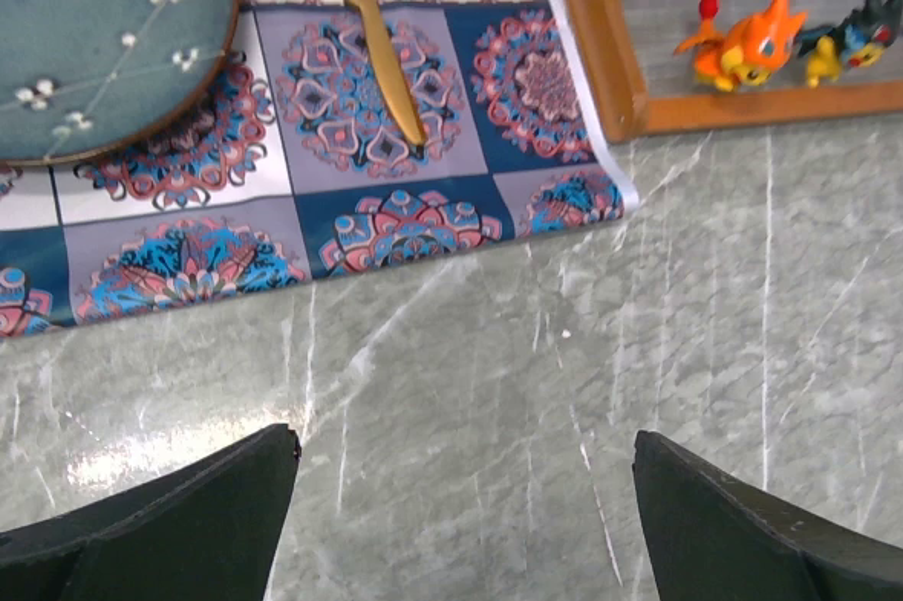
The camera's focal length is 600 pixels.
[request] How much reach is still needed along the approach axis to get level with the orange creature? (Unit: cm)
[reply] 28.0 cm
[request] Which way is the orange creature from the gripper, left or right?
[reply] right
